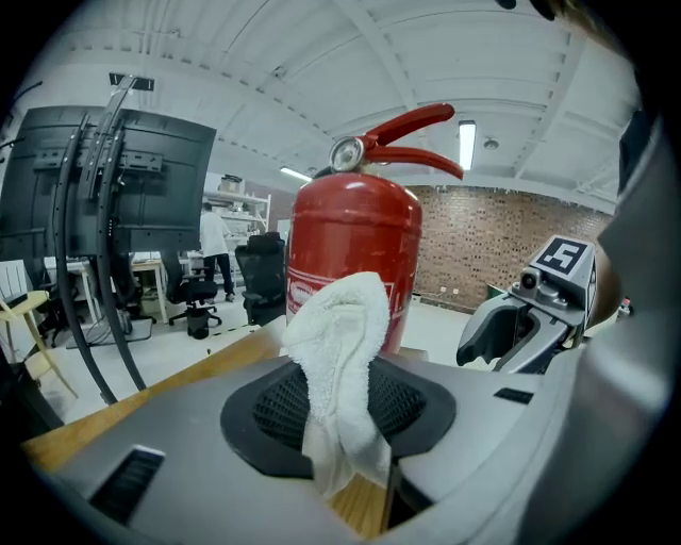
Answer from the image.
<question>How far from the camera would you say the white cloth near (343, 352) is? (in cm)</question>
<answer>About 8 cm from the camera.</answer>
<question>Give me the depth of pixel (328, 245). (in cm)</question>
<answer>Approximately 10 cm.</answer>
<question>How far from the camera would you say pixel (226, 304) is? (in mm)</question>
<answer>Maybe 2108 mm.</answer>
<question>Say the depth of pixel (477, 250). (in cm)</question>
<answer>About 243 cm from the camera.</answer>
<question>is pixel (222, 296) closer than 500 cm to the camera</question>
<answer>Yes</answer>
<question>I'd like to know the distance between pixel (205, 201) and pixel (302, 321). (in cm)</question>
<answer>Just about 372 cm.</answer>
